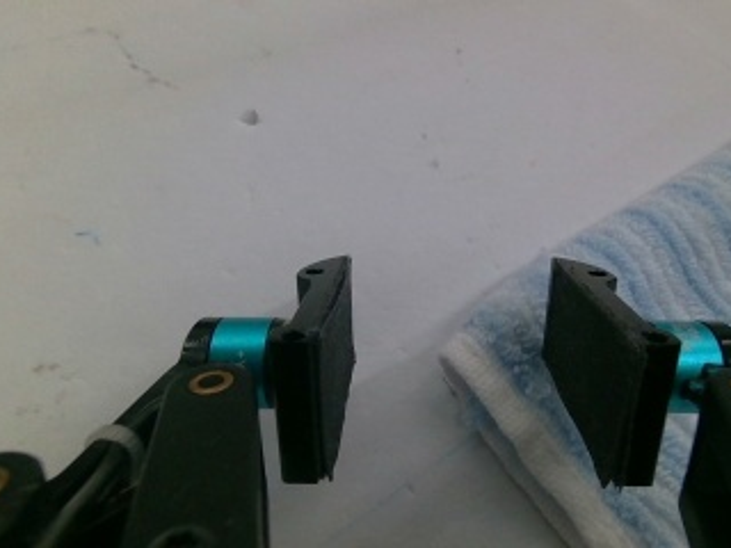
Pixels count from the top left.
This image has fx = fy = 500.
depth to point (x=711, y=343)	3 inches
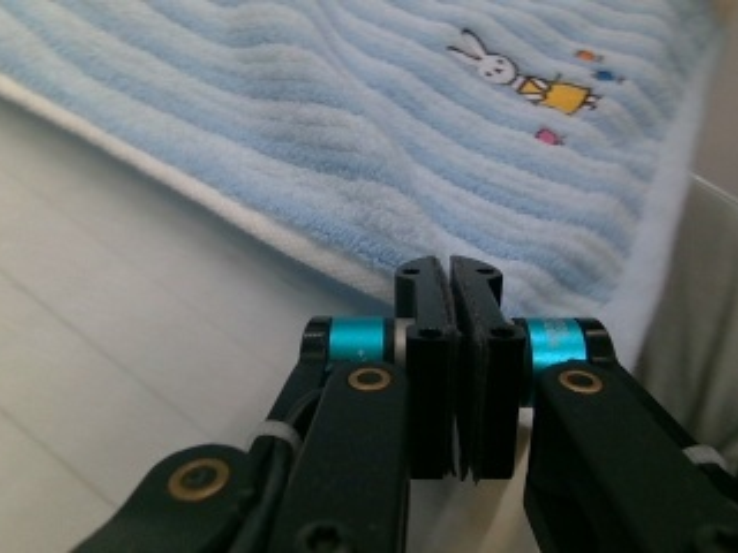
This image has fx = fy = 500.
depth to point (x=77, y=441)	4 inches
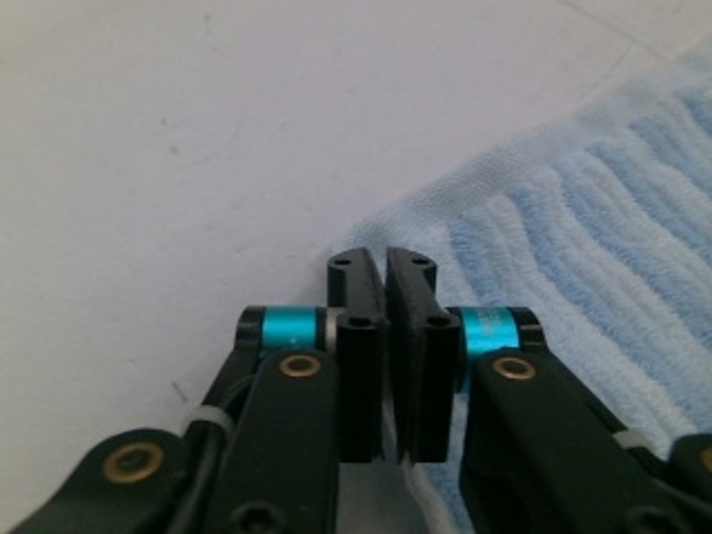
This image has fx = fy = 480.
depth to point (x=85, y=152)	5 inches
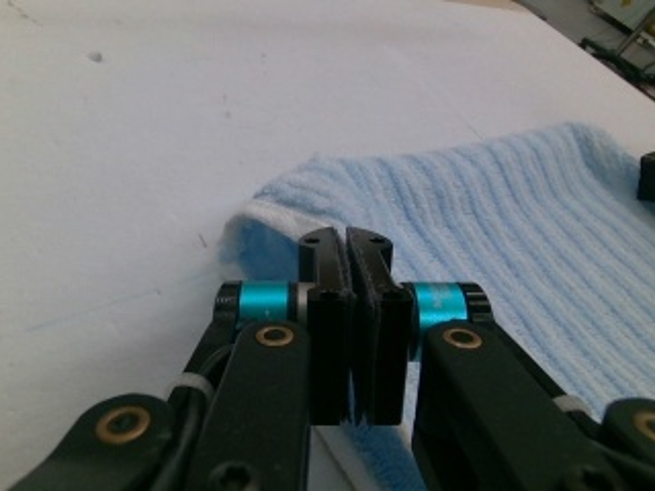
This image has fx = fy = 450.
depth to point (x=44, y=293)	4 inches
